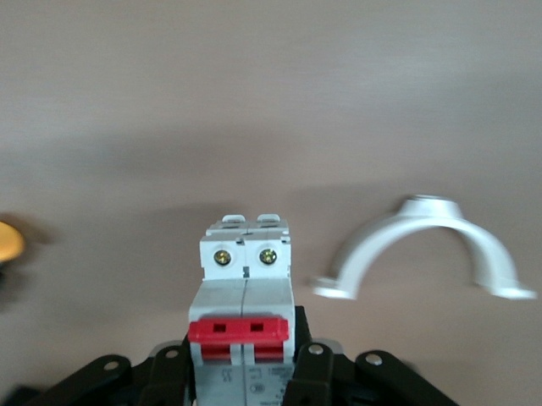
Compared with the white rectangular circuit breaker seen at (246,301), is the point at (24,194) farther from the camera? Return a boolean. true
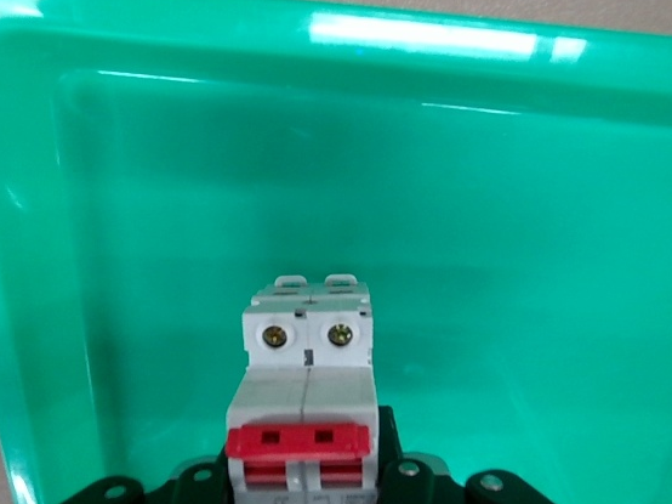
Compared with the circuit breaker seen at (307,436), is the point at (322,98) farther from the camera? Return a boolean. true
